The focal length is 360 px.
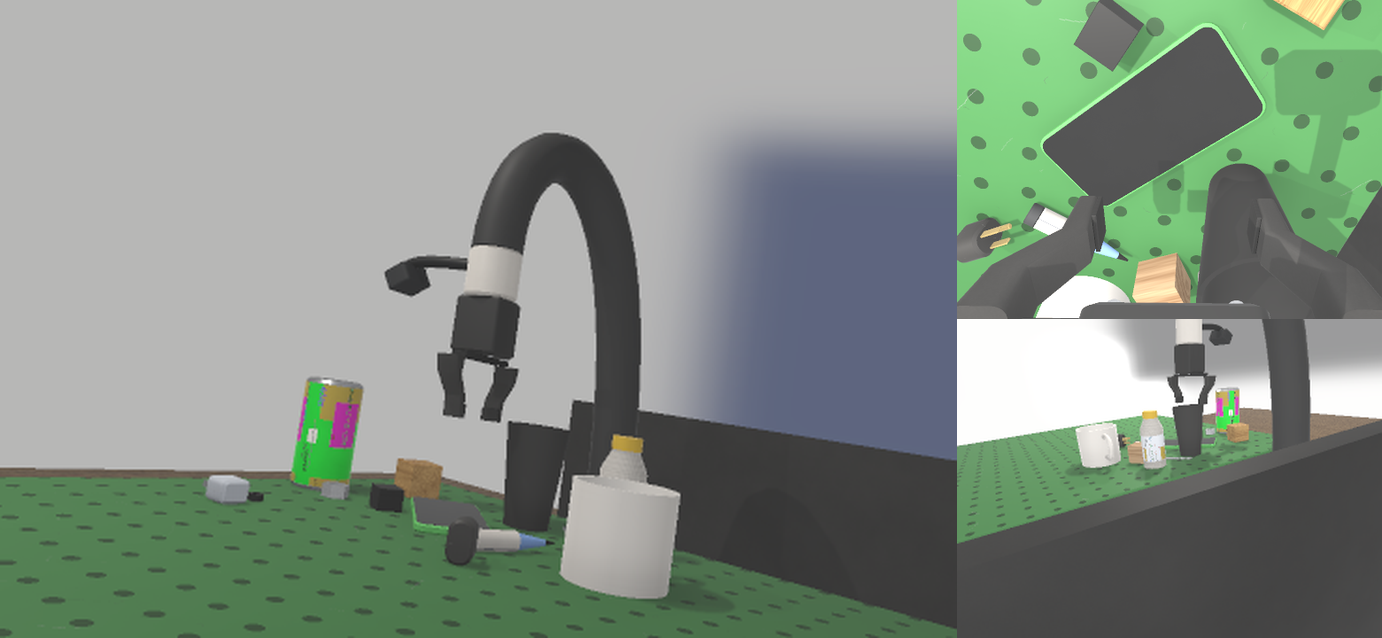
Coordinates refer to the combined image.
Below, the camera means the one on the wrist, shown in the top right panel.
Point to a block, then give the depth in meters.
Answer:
(1108,33), 0.207 meters

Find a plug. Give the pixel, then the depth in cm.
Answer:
(978, 240), 29.0 cm

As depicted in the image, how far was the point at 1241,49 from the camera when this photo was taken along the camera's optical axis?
0.752 feet

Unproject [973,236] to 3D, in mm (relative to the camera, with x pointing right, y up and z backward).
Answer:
(-155, -61, -289)

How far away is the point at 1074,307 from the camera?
31.7cm

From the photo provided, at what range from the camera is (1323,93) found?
240mm

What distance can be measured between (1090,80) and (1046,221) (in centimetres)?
12.3

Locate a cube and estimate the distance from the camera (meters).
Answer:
(1163,281), 0.302 meters

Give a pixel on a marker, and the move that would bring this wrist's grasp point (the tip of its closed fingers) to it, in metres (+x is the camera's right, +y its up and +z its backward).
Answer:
(1054, 222), offset (-0.097, -0.026, -0.127)

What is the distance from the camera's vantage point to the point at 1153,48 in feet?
0.764

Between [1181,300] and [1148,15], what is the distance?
0.733 ft

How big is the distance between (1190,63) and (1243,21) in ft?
0.136

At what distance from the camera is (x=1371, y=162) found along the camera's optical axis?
0.265 metres

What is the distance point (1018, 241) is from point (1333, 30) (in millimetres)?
305

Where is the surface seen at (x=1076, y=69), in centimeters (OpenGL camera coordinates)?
(-6.2, 6.1, -24.4)

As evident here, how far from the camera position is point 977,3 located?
0.227 metres

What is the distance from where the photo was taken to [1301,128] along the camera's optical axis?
0.835 ft

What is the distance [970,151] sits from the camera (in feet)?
0.927

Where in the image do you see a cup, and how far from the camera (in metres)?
(1236,250), 0.185 metres

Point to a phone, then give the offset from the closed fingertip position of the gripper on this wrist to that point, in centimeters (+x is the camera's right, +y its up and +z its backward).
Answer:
(1157, 117), offset (-1.2, 5.5, -8.1)
